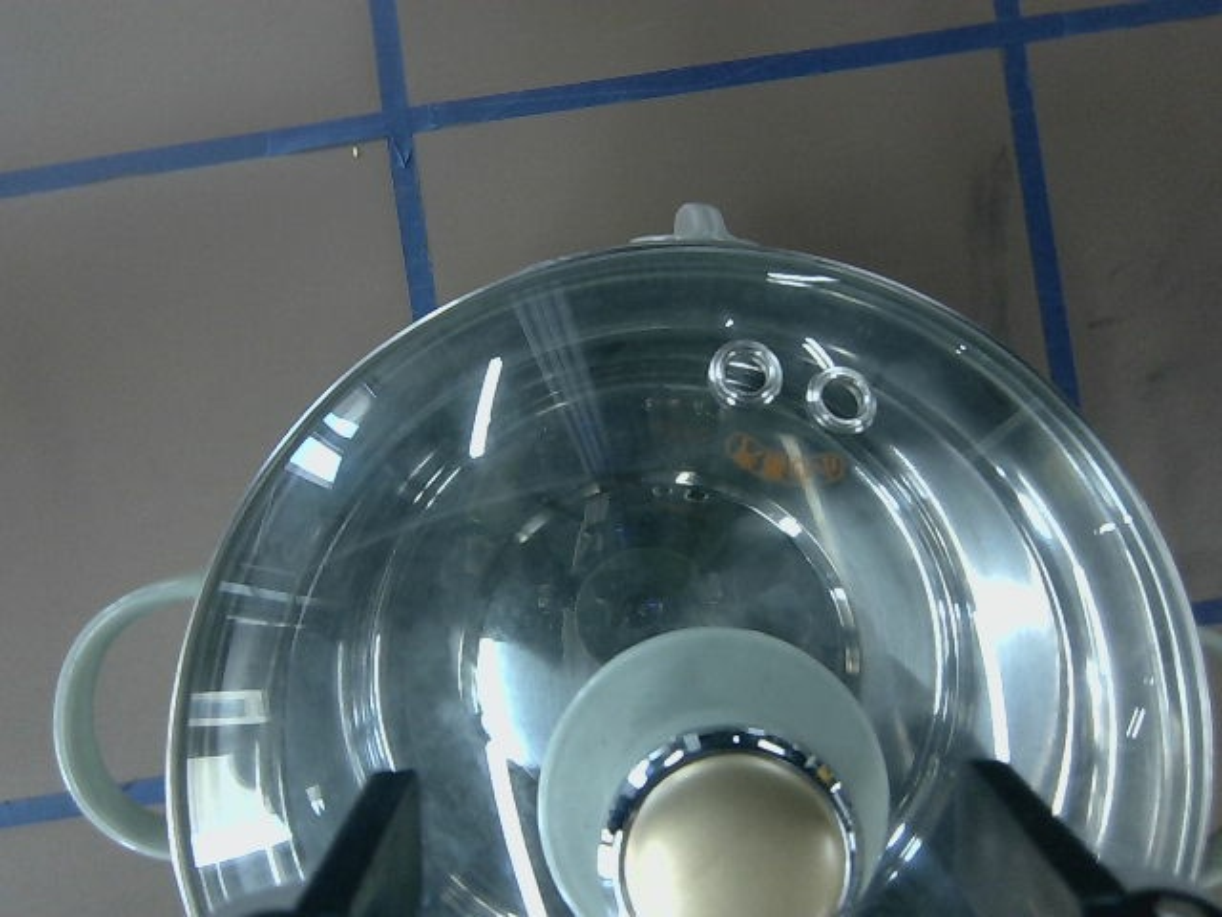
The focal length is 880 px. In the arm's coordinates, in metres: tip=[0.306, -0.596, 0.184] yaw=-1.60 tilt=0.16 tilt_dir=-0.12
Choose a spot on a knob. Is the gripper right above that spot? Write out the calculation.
Knob: at (736, 849)
Going straight down, the gripper lands at: (682, 784)
Offset right in the picture: about 0.006 m
Offset up in the picture: about -0.005 m
Picture right, in the arm's axes = (cos(yaw), sin(yaw)) = (cos(-1.60), sin(-1.60)) = (-0.029, -1.000)
Picture up, in the arm's axes = (-sin(yaw), cos(yaw)) = (1.000, -0.029)
Move = offset right * picture right + offset up * picture up = 0.006 * (-0.029, -1.000) + (-0.005) * (1.000, -0.029) = (-0.005, -0.006) m
New position = tip + move = (0.306, -0.596) + (-0.005, -0.006) = (0.301, -0.602) m
Distance to move = sqrt((-0.005)^2 + (-0.006)^2) = 0.008 m
Lined up (within 0.02 m)? 0.008 < 0.02, so yes
